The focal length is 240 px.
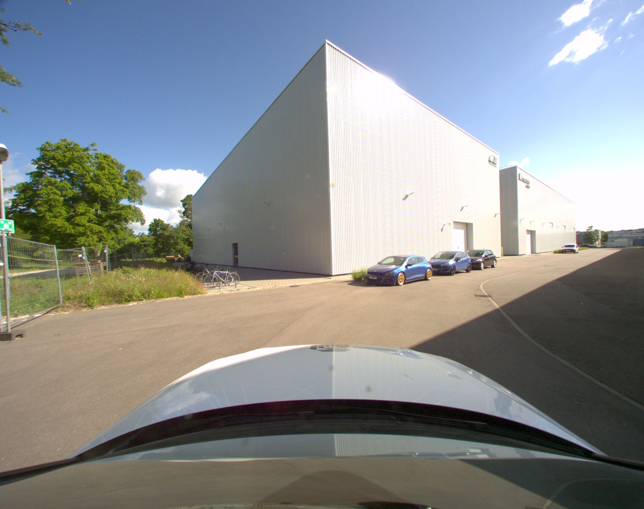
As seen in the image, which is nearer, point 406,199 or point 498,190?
point 406,199

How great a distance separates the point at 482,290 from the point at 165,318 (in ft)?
35.6

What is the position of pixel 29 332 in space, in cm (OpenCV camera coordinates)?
(-598, 158, 486)

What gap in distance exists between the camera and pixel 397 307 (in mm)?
6802

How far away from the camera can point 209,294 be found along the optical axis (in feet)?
33.7

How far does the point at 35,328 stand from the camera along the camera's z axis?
558cm

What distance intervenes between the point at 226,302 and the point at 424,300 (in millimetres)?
6499

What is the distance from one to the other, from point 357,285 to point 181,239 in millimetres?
83936

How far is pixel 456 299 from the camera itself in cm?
800

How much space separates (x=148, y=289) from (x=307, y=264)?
9.70 metres

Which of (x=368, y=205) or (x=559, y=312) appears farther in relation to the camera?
(x=368, y=205)

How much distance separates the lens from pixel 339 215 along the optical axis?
15.3 m

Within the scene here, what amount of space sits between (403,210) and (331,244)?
8.04 meters

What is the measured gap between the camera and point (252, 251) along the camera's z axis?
25.3 meters

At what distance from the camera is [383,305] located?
6969mm

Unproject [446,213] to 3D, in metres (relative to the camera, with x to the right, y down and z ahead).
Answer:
(11.88, -3.90, 23.89)

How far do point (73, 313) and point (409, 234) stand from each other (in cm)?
1952

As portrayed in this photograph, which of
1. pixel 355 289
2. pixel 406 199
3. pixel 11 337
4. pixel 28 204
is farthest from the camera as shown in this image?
pixel 28 204

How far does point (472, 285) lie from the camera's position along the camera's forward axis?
10951 mm

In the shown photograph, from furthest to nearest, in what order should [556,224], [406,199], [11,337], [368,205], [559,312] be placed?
[556,224], [406,199], [368,205], [559,312], [11,337]

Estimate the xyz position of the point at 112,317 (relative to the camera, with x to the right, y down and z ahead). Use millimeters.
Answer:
(-5780, 1717, 6511)

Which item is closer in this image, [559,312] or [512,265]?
[559,312]

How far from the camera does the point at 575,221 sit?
7311 centimetres
